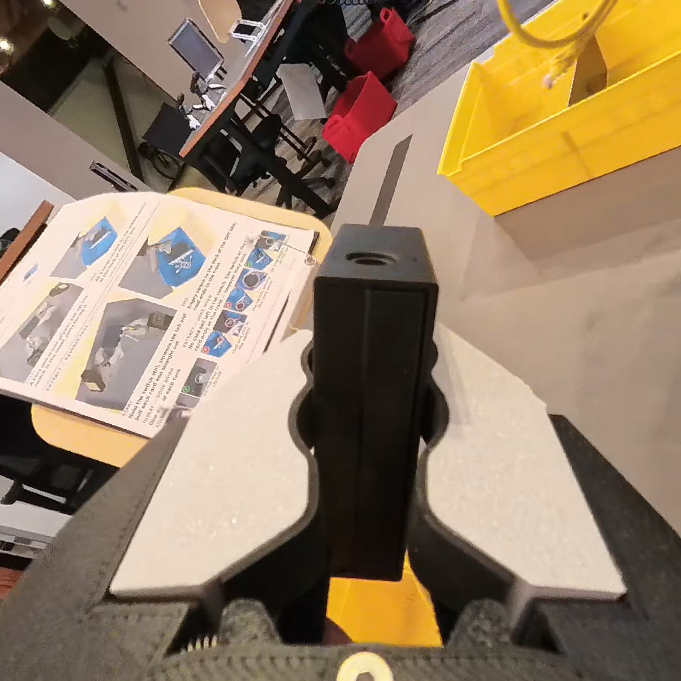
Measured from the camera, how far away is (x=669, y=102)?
406 millimetres

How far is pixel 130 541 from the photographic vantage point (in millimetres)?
68

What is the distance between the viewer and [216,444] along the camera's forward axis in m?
0.09

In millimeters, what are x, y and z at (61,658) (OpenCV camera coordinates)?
(-33, 39, 55)

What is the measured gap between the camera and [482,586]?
6.2 cm

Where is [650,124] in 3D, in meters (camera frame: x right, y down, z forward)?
(0.297, -0.202, 0.428)

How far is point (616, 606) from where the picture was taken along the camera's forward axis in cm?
5.6

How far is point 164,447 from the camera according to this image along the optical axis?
0.09 m

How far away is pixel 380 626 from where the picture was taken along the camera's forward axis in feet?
1.24

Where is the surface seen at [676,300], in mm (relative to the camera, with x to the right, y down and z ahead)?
(282, -31, 365)

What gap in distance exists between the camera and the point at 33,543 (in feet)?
11.73

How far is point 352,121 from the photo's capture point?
113.23 inches
